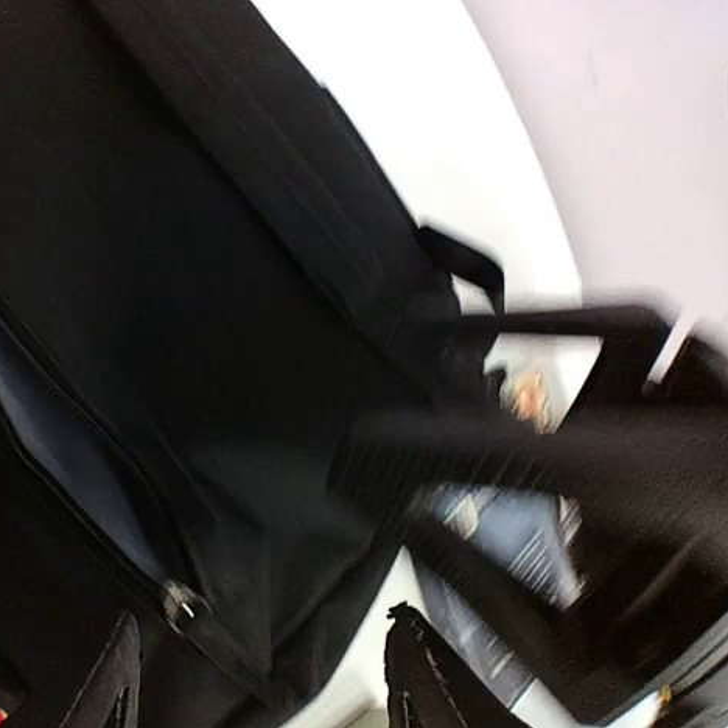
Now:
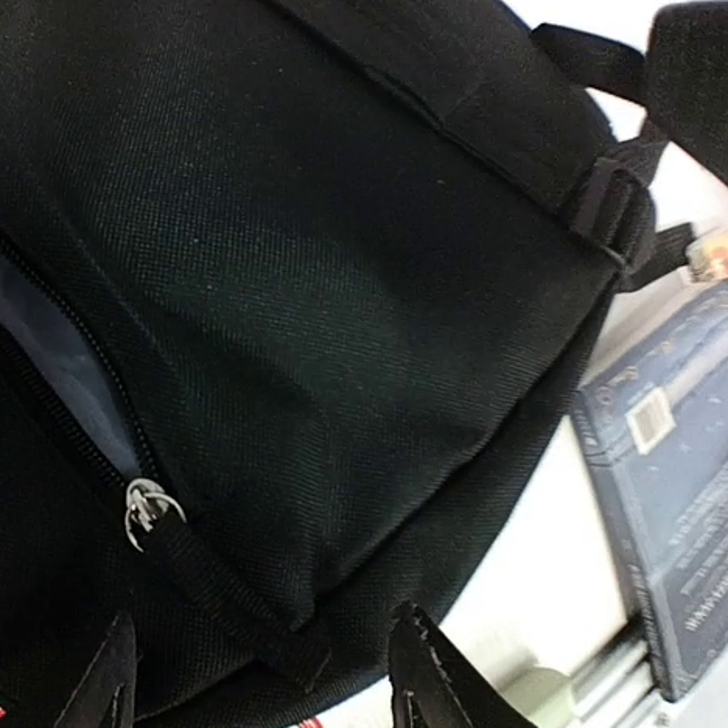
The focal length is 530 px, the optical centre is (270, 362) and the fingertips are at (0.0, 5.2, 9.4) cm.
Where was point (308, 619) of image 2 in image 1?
[270, 667]
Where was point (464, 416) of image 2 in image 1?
[350, 537]
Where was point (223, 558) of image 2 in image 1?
[229, 632]
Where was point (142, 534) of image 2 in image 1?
[181, 621]
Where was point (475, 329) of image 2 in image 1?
[360, 478]
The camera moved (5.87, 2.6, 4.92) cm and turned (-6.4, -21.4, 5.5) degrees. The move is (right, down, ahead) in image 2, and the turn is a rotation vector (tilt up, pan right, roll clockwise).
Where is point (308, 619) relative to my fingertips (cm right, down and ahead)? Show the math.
Same point in image 1: (270, 667)
Lens distortion: large, but it mostly cancels out here
With the camera's turn undone = (270, 667) rotated by (6.4, 21.4, -5.5) degrees = (500, 602)
Shift in x = 500 - 308 = 192 px
Pixels from centre = 500 - 270 = 230 px
Depth = (focal length × move right - pixels from centre × move ahead) / shift = (530 × 5.87 - 230 × 4.92) / 192 = (3111.1 - 1131.6) / 192 = 1979.5 / 192 = 10.3 cm
Right of the camera ≈ 0.8 cm
Down from the camera ≈ 5.4 cm
Offset = (right, down, depth) - fingertips = (0.8, 5.4, 10.3) - (0.0, 5.2, 9.4) = (0.8, 0.2, 0.9) cm
Would the fingertips close on that exact spot? maybe
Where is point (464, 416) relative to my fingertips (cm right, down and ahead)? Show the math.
Same point in image 1: (350, 537)
Lens distortion: small
With the camera's turn undone = (350, 537) rotated by (6.4, 21.4, -5.5) degrees = (586, 474)
Shift in x = 586 - 464 = 122 px
Pixels from centre = 586 - 270 = 316 px
Depth = (focal length × move right - pixels from centre × move ahead) / shift = (530 × 5.87 - 316 × 4.92) / 122 = (3111.1 - 1554.72) / 122 = 1556.38 / 122 = 12.8 cm
Right of the camera ≈ 4.9 cm
Down from the camera ≈ 1.4 cm
Offset = (right, down, depth) - fingertips = (4.9, 1.4, 12.8) - (0.0, 5.2, 9.4) = (4.9, -3.8, 3.4) cm
Would the fingertips close on that exact spot? no
